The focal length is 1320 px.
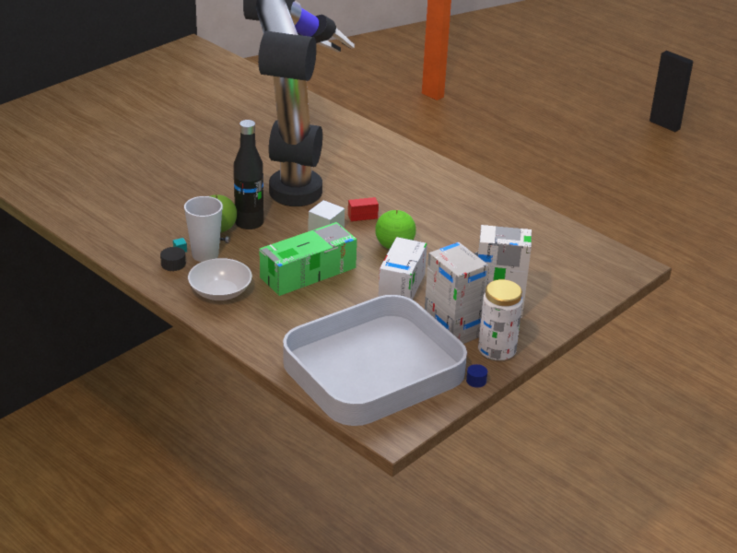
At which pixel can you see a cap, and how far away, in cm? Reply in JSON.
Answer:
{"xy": [172, 259], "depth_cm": 258.6}

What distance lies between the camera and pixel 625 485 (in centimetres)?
344.7

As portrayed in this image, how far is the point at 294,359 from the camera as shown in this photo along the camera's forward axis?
2312mm

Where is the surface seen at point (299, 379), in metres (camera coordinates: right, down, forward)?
(-0.120, 0.180, 2.317)

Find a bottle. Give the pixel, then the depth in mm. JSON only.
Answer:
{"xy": [248, 180], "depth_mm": 2661}

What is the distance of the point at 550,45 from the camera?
562.1cm

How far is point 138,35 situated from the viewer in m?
3.352

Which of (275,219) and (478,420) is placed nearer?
(275,219)

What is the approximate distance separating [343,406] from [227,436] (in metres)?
1.380

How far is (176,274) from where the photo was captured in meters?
2.590

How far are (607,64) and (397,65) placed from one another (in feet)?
2.874

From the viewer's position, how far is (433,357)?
240.1 centimetres

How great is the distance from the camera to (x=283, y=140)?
8.992 ft

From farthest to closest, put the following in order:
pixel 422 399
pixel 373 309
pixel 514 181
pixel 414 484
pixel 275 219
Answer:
1. pixel 514 181
2. pixel 414 484
3. pixel 275 219
4. pixel 373 309
5. pixel 422 399

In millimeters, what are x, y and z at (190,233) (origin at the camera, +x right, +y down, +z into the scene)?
(-350, -84, 2596)

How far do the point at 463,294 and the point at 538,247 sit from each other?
15.71 inches

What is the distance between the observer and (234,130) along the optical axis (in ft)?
10.070

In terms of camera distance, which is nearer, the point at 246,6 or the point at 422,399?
the point at 422,399

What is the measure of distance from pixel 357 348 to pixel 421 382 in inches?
7.19
